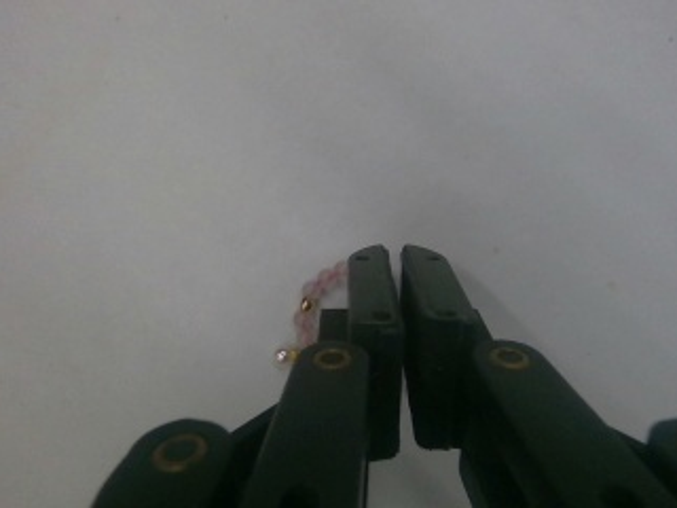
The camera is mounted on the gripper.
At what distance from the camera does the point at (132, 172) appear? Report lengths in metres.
0.12
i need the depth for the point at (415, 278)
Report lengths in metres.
0.08
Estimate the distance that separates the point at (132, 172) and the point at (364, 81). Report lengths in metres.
0.06
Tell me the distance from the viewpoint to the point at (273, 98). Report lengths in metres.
0.12
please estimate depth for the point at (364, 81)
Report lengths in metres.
0.12
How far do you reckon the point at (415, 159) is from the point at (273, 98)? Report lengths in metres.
0.04
